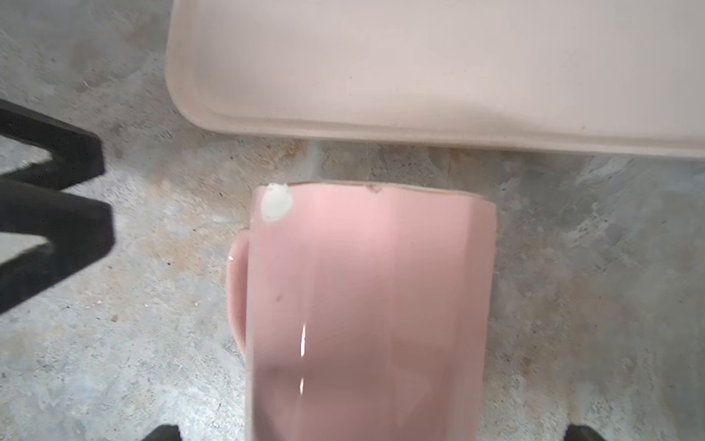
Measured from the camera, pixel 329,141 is 20.1 cm away.
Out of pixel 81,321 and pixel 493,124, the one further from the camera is pixel 81,321.
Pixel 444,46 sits 19.2 cm from the camera.
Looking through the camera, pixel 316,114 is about 20.3 cm away.
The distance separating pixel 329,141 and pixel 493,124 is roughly 8.0 cm.
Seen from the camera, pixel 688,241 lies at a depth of 16.1 cm.
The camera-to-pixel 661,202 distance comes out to 16.5 cm.
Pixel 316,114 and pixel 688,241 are 17.6 cm apart.
